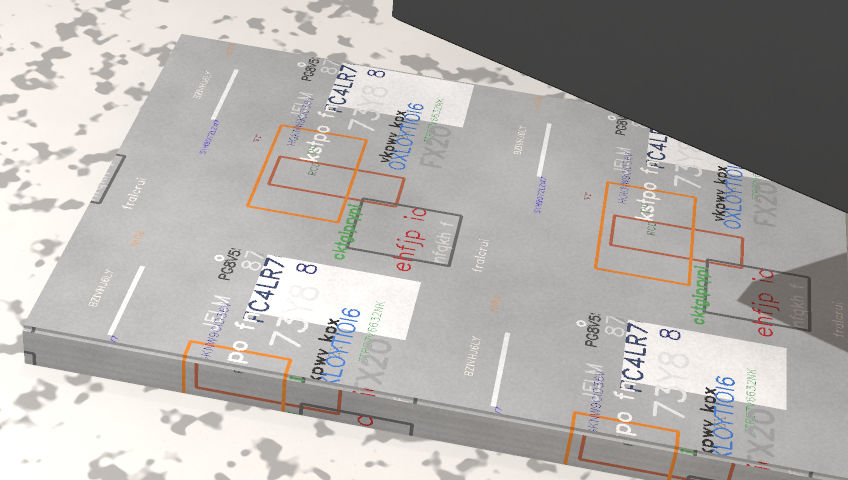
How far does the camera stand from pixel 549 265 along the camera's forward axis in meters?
0.45

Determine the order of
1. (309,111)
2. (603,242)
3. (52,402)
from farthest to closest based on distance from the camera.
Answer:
(309,111) → (603,242) → (52,402)

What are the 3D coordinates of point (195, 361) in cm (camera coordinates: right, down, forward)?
(-5.5, 2.9, 40.7)

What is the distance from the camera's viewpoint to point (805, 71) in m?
0.28

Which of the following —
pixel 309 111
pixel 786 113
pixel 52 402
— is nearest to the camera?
pixel 786 113

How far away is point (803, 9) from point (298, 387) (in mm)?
176

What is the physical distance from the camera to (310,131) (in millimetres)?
484

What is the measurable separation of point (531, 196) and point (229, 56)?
0.11m

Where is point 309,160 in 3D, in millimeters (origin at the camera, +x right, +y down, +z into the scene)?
(-32, -22, 473)

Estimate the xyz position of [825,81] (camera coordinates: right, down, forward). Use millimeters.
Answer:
(67, -26, 280)

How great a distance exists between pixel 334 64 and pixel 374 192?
6.4 cm

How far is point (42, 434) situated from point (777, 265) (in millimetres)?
197

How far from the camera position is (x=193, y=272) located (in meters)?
0.43

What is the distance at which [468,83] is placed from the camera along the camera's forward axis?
51.0 centimetres

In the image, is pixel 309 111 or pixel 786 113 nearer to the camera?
pixel 786 113

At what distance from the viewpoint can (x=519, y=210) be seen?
46.4 centimetres

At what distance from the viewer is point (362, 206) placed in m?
0.46

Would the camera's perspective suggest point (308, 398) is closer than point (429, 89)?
Yes

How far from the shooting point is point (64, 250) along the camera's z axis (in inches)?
17.06

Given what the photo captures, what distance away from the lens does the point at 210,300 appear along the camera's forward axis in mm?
424

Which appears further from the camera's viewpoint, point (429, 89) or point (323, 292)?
point (429, 89)

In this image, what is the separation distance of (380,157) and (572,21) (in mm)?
179

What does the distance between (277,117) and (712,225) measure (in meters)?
0.13
